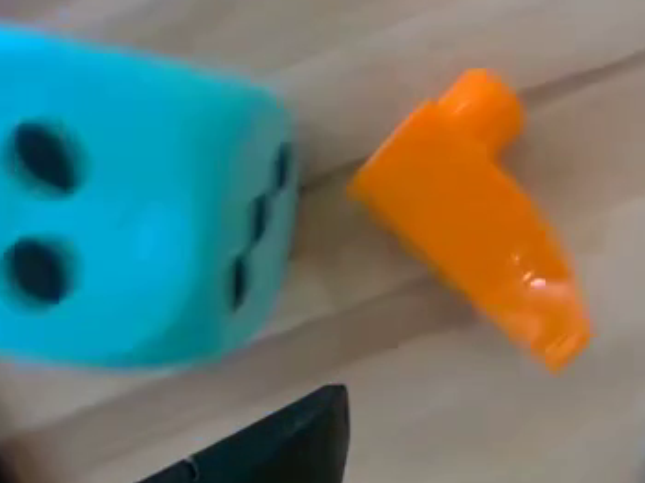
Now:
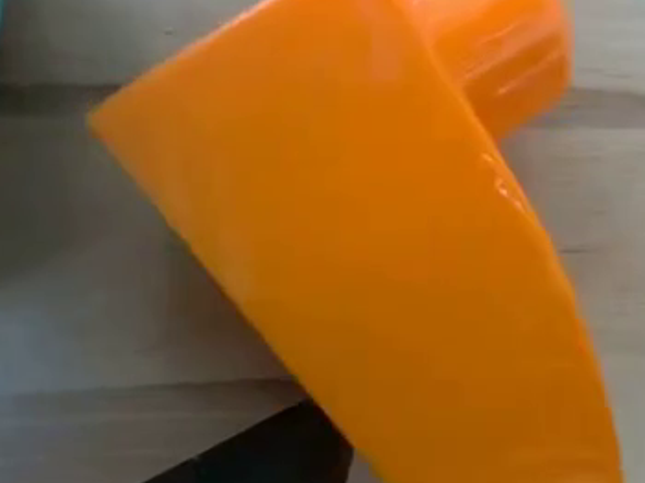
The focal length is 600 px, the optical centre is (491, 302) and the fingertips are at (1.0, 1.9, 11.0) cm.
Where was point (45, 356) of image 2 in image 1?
[349, 290]
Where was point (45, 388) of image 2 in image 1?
[351, 303]
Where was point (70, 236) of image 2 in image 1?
[348, 235]
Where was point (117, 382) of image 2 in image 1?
[375, 293]
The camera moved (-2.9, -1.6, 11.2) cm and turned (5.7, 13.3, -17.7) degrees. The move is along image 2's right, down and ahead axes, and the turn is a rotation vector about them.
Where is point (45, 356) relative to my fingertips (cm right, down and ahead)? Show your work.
Same point in image 1: (349, 290)
Lens distortion: small
With the camera's turn undone = (349, 290) rotated by (-5.7, -13.3, 17.7) degrees = (195, 282)
Disparity in x = 195 − 45 = 150 px
Pixels from centre = 195 − 491 = -296 px
Depth = (focal length × move right − pixels from centre × move ahead) / disparity = (600 × (-2.9) − (-296) × 11.2) / 150 = (-1740 − (-3315.2)) / 150 = 1575.2 / 150 = 10.5 cm
Right of the camera = (x − centre x) × depth / focal length = (45 − 491) × 10.5 / 600 = -7.8 cm
Down from the camera = (y − centre y) × depth / focal length = (356 − 302) × 10.5 / 600 = 0.9 cm
Offset = (right, down, depth) − fingertips = (-7.8, 0.9, 10.5) − (1.0, 1.9, 11.0) = (-8.8, -1.0, -0.5) cm
Is that point where the fingertips would close? no
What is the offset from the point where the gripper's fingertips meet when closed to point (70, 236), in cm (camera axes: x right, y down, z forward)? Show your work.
Same point in image 1: (348, 235)
Lens distortion: small
With the camera's turn undone = (348, 235) rotated by (-5.7, -13.3, 17.7) degrees = (215, 226)
Disparity in x = 215 − 70 = 145 px
Pixels from centre = 215 − 491 = -276 px
Depth = (focal length × move right − pixels from centre × move ahead) / disparity = (600 × (-2.9) − (-276) × 11.2) / 145 = (-1740 − (-3091.2)) / 145 = 1351.2 / 145 = 9.3 cm
Right of the camera = (x − centre x) × depth / focal length = (70 − 491) × 9.3 / 600 = -6.5 cm
Down from the camera = (y − centre y) × depth / focal length = (236 − 302) × 9.3 / 600 = -1.0 cm
Offset = (right, down, depth) − fingertips = (-6.5, -1.0, 9.3) − (1.0, 1.9, 11.0) = (-7.5, -2.9, -1.7) cm
Is that point where the fingertips would close? no
